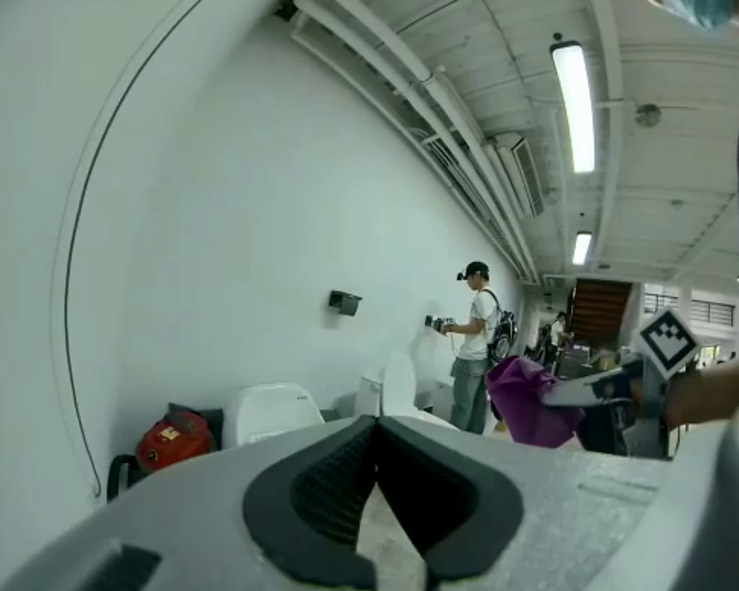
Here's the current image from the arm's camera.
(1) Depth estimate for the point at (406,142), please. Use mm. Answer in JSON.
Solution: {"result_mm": 1830}
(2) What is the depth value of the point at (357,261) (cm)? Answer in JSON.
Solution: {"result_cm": 157.1}
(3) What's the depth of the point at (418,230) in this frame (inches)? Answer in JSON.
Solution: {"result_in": 79.9}
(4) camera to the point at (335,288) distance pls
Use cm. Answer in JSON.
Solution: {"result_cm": 146.7}
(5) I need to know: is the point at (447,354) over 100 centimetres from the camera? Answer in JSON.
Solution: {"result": true}
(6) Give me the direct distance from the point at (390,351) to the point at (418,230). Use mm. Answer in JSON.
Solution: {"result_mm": 1101}
